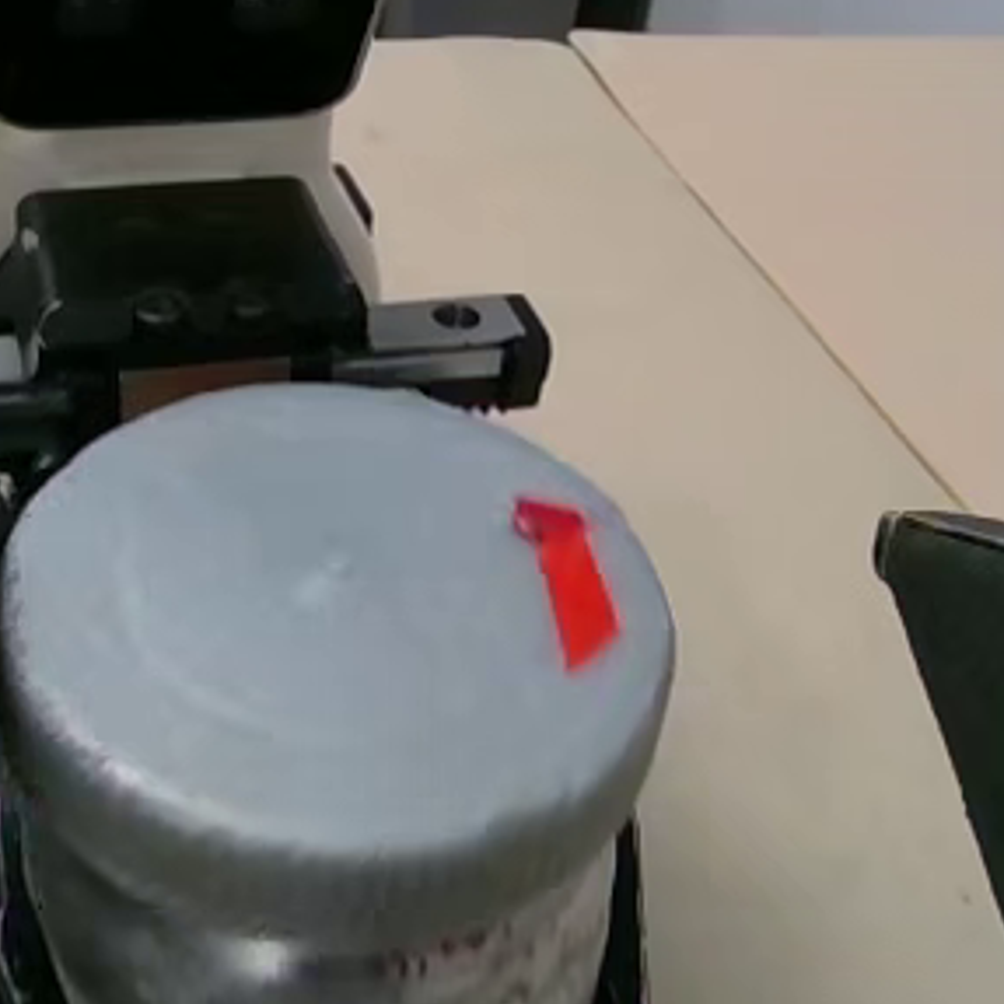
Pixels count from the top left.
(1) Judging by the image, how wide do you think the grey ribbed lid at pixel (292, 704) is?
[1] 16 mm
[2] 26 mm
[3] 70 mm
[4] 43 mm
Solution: [4] 43 mm
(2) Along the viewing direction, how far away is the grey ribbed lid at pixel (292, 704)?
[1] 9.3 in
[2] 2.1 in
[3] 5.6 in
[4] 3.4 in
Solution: [4] 3.4 in
